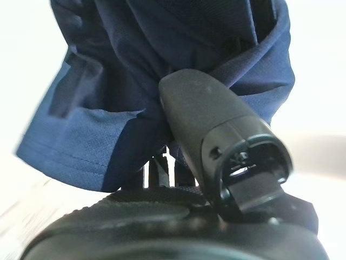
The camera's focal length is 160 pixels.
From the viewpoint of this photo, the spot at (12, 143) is 37.0 centimetres away.
